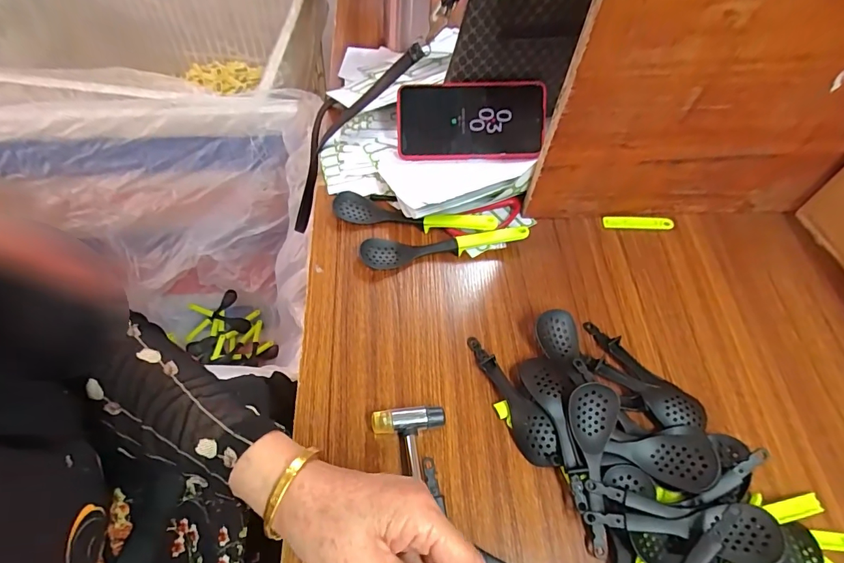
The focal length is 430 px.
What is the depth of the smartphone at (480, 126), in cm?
48.7
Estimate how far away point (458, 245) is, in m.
0.44
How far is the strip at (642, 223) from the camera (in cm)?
48.5
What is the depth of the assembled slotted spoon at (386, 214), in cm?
47.0
